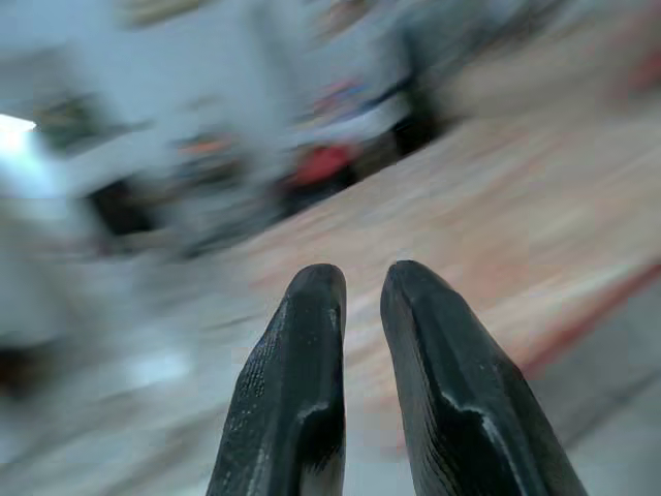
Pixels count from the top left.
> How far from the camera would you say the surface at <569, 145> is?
It's roughly 0.935 m from the lens.
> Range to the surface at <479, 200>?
That's 0.806 m.
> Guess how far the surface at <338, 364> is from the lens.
Roughly 0.065 m.
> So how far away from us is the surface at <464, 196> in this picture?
Depth: 0.846 m.
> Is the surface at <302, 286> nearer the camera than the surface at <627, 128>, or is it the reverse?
The surface at <302, 286>.
